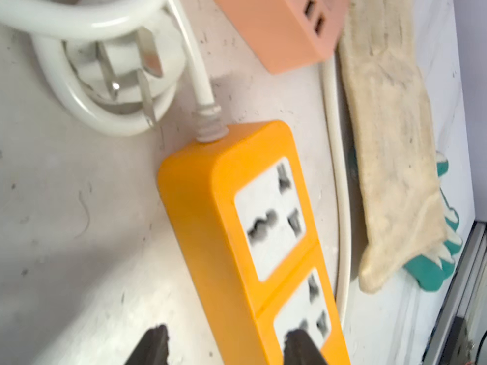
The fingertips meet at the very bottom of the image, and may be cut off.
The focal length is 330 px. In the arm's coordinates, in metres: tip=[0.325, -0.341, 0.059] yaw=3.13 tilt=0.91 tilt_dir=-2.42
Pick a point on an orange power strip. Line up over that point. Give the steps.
Orange power strip: at (202, 202)
Spot straight below the gripper: (155, 310)
Gap right in the image ≈ 0.002 m
Gap up in the image ≈ 0.039 m
Image right, in the arm's axes = (cos(yaw), sin(yaw)) = (cos(3.13), sin(3.13)) = (-1.000, 0.012)
Image up, in the arm's axes = (-sin(yaw), cos(yaw)) = (-0.012, -1.000)
Move = gap right × image right + gap up × image up = 0.002 × (-1.000, 0.012) + 0.039 × (-0.012, -1.000) = (-0.002, -0.039) m
Target = tip + move = (0.325, -0.341) + (-0.002, -0.039) = (0.323, -0.380) m
Distance to move = √((-0.002)² + (-0.039)²) = 0.039 m
Lined up already (within 0.02 m)? 0.039 ≥ 0.02, so no
